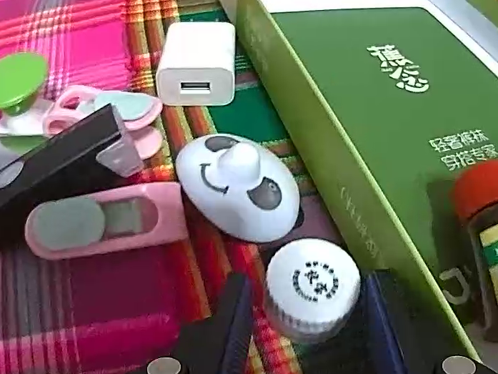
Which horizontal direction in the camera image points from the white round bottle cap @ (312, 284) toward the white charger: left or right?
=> left
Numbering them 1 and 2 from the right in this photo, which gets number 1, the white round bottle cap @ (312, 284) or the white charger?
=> the white round bottle cap
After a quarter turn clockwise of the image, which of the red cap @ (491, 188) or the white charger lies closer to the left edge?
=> the red cap
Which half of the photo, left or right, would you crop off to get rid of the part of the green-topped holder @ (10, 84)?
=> left
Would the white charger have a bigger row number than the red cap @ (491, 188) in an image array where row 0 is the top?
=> no
